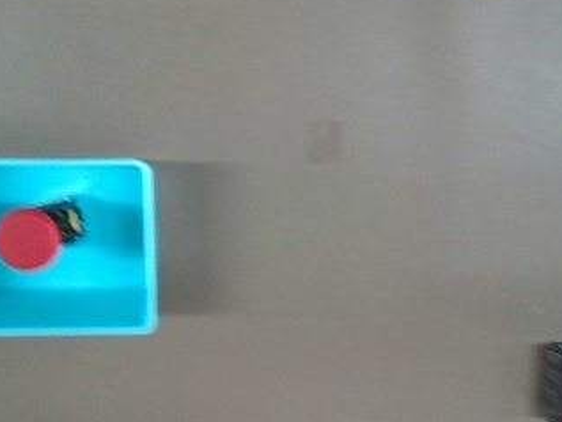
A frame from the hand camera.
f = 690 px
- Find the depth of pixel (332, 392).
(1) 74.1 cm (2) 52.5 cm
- (2)
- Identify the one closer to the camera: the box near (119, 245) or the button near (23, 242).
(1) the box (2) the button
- (2)
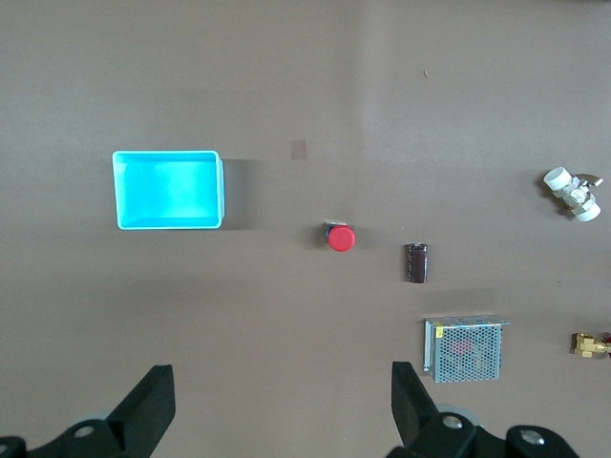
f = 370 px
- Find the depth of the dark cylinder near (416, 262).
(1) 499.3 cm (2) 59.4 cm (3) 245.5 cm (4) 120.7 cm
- (2)
